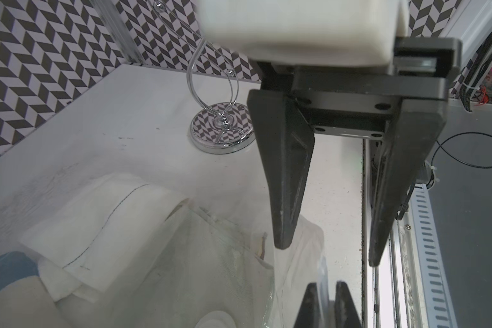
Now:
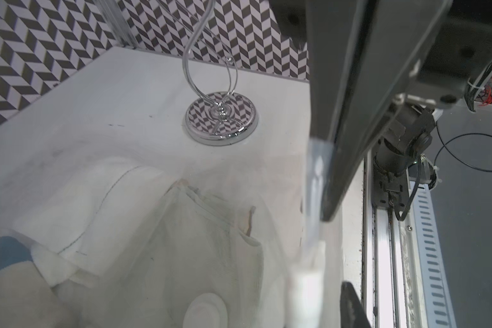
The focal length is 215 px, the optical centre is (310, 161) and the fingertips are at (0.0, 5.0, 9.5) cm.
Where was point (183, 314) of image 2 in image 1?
out of view
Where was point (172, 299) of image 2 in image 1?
[180, 316]
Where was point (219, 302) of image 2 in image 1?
[229, 320]
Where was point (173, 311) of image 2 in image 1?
out of view
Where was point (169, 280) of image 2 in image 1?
[177, 297]
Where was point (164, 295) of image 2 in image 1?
[172, 312]
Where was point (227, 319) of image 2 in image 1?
out of view
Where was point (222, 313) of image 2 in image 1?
out of view
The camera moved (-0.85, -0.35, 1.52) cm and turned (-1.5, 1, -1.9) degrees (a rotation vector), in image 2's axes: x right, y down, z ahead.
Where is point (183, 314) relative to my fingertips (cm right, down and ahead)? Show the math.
Match in image 1: out of view, so can't triangulate
Depth by eye ≈ 26.0 cm
Right of the camera ≈ -15.6 cm
Down from the camera ≈ 17.4 cm
From the fingertips = (right, down, depth) - fingertips = (-15.6, 17.4, 26.0) - (0.0, 5.0, 9.5) = (-15.6, 12.4, 16.5) cm
Between the fingers? no
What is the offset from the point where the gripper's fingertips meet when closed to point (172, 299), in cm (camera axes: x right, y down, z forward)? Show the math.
Match in image 1: (180, 316)
Lens distortion: small
With the camera's turn undone = (180, 316) rotated by (1.5, -1, 1.9) degrees = (172, 305)
Disparity in y = 305 - 299 = 6 px, too small to triangulate
Depth by eye ≈ 26.5 cm
Right of the camera ≈ -17.2 cm
Down from the camera ≈ 16.0 cm
From the fingertips = (right, down, depth) - fingertips = (-17.2, 16.0, 26.5) - (0.0, 5.0, 9.5) = (-17.2, 11.0, 17.0) cm
Between the fingers? no
